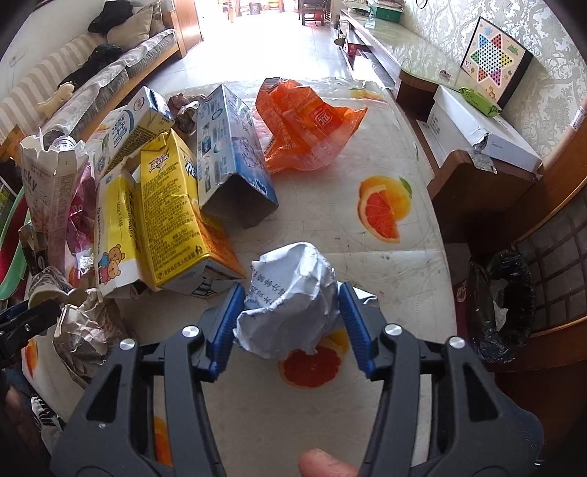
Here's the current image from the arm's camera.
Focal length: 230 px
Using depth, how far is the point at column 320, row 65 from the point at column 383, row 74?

approximately 844 millimetres

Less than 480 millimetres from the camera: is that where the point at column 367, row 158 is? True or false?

true

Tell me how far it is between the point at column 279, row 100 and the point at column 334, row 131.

approximately 59 millimetres

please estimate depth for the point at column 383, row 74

approximately 659 millimetres

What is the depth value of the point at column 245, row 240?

approximately 173 millimetres

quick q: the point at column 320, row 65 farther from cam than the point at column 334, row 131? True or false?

true

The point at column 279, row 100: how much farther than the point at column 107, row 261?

approximately 73 millimetres

